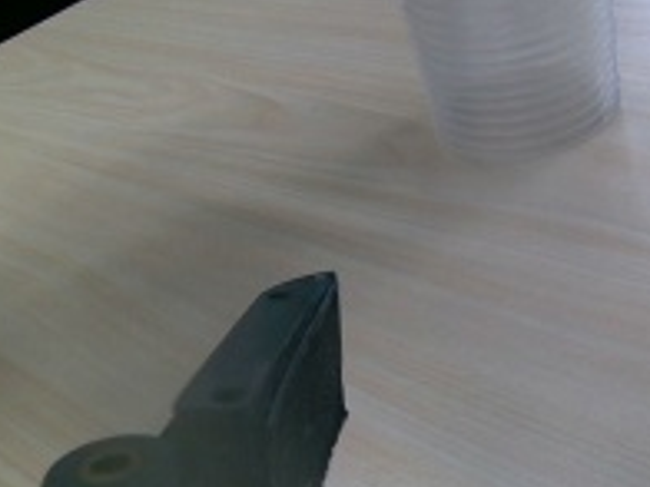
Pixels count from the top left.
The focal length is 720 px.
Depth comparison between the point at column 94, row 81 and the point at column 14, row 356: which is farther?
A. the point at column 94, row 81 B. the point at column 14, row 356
A.
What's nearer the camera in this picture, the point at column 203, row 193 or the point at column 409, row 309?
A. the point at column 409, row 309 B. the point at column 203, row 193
A.
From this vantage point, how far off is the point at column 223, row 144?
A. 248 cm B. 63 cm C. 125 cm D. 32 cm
D.
